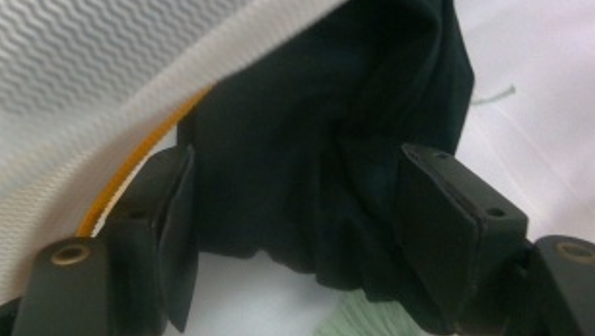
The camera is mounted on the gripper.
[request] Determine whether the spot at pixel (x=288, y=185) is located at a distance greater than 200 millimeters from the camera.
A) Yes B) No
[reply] B) No
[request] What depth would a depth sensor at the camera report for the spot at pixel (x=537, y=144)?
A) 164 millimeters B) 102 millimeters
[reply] A) 164 millimeters
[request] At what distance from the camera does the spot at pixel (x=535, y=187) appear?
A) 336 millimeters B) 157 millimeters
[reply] B) 157 millimeters
